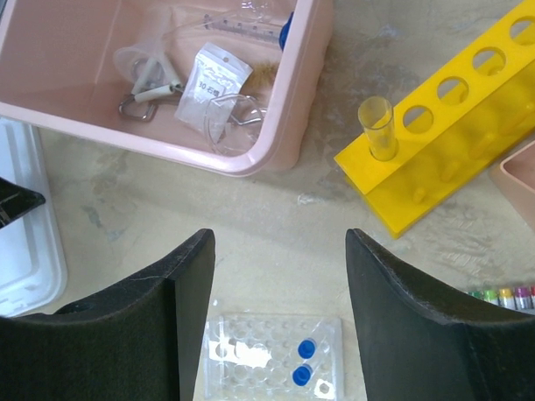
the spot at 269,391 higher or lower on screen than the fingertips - lower
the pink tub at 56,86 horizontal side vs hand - left
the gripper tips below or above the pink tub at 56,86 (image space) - below
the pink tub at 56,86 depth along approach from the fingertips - 25.5 centimetres
